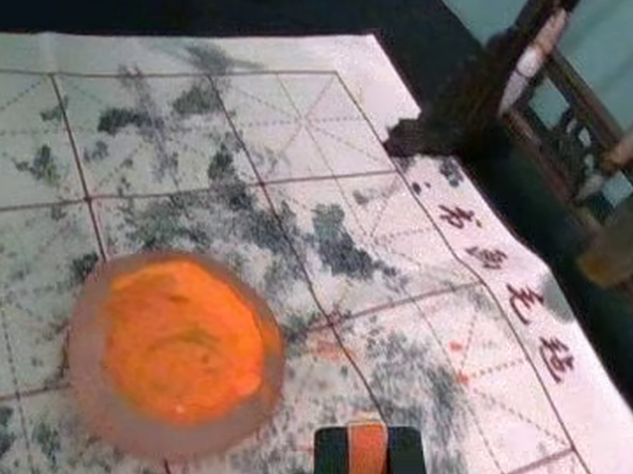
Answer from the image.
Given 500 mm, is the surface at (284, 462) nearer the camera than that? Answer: yes
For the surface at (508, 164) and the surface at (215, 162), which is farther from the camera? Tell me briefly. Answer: I'd go with the surface at (508, 164).
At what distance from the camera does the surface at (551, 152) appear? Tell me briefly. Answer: It's about 399 mm away.
